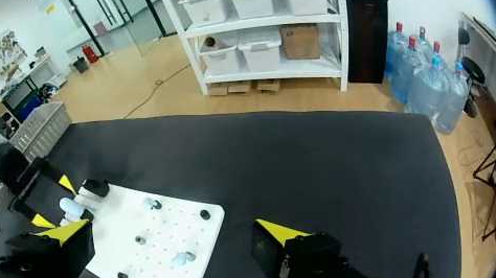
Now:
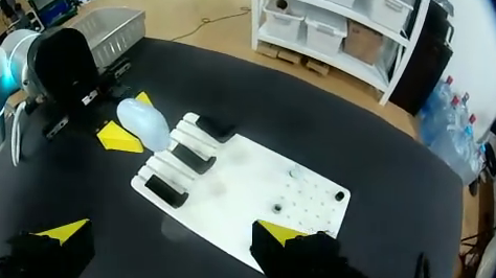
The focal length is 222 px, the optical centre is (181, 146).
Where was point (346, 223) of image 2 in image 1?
[222, 239]
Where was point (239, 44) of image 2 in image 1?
[190, 95]
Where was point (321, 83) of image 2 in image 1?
[276, 100]
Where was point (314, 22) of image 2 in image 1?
[247, 45]
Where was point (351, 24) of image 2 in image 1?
[282, 29]
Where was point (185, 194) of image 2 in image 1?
hidden
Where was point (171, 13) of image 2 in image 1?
[128, 85]
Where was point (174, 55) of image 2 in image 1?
[86, 134]
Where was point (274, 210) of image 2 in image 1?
[139, 241]
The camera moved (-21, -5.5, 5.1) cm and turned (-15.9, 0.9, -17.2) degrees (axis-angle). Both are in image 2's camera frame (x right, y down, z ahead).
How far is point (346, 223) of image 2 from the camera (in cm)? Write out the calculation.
In image 1: (222, 239)
Lens distortion: too large to triangulate
Depth ≈ 23.1 cm
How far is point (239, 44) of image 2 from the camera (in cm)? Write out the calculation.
In image 1: (190, 95)
Lens distortion: too large to triangulate
Depth ≈ 167.7 cm
